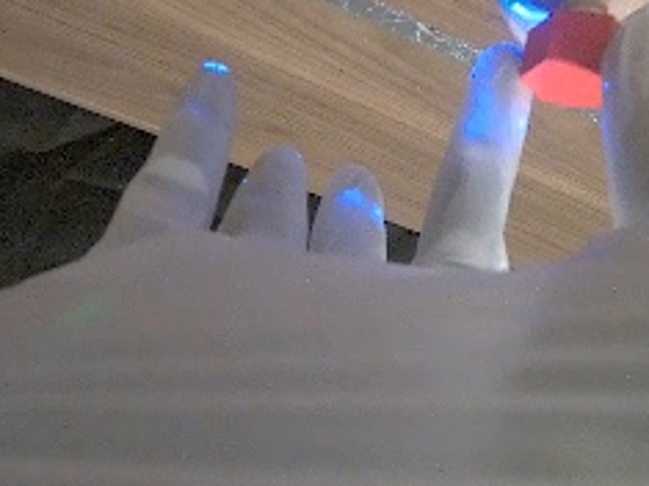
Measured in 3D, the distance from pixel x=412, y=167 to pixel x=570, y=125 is 14.3 cm.
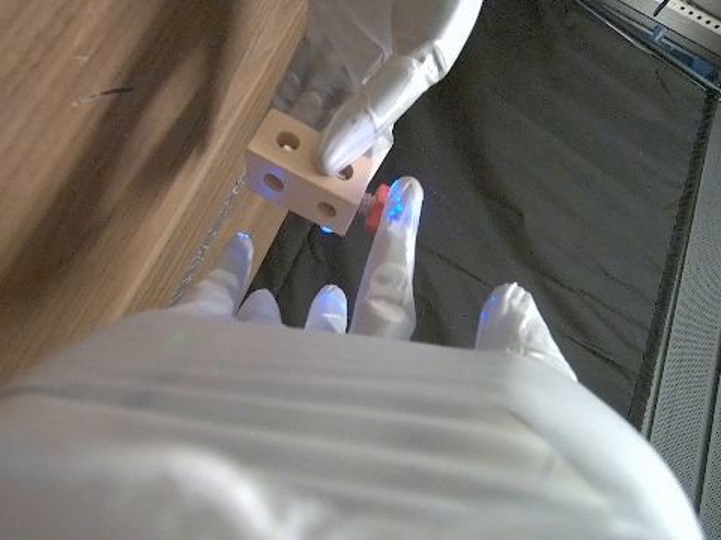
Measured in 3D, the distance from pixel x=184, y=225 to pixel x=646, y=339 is 90.4 cm.
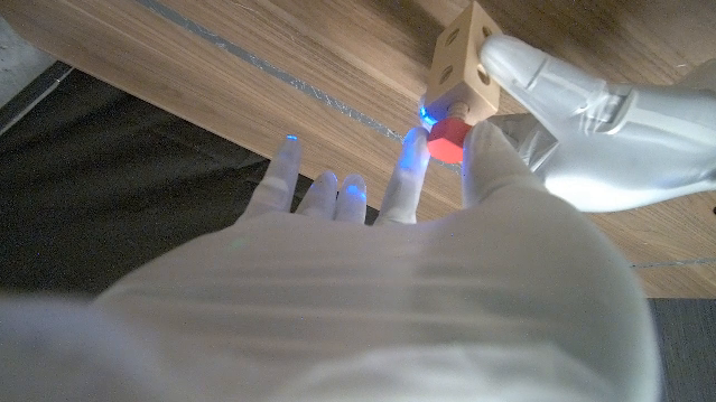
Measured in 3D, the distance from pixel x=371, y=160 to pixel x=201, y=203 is 35.6 cm.
